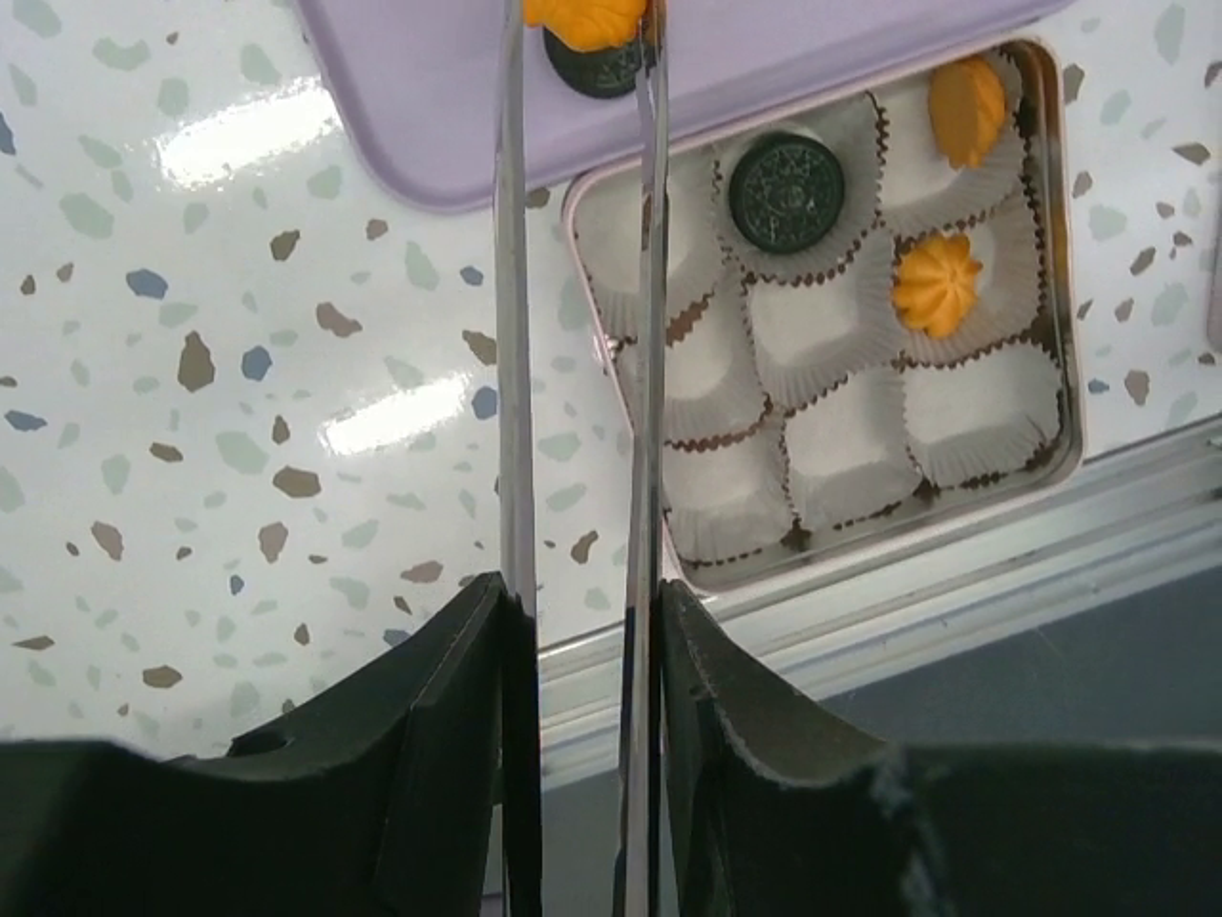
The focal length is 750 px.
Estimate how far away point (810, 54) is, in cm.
29.3
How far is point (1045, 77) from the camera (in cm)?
26.1
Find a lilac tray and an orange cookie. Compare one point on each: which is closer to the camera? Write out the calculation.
Lilac tray: at (409, 65), depth: about 28.2 cm
Orange cookie: at (936, 285), depth: about 31.5 cm
Depths: 28.2 < 31.5
Answer: lilac tray
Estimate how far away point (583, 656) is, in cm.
39.7
